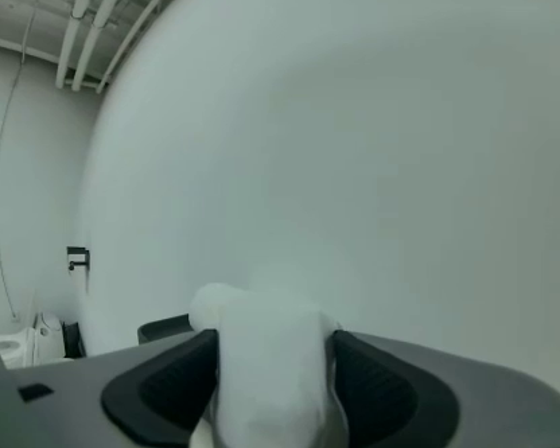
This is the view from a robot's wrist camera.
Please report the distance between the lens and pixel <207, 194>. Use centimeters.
23.2 cm.
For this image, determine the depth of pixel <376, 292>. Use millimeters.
126 mm.
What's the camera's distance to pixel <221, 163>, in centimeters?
22.5 cm.
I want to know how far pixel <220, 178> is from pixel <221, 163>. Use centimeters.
1.8 cm.
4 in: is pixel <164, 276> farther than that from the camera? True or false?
True.
